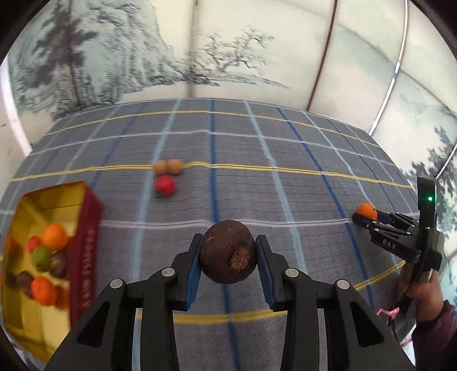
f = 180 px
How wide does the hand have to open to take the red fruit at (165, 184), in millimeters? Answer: 31 millimeters wide.
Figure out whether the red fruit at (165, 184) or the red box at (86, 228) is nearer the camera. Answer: It's the red box.
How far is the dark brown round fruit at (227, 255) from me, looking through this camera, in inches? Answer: Roughly 3.6 inches.
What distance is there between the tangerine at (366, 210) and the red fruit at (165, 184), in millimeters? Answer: Roughly 313 millimeters in a straight line.
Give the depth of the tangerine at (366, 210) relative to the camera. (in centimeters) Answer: That's 22.2 centimeters.
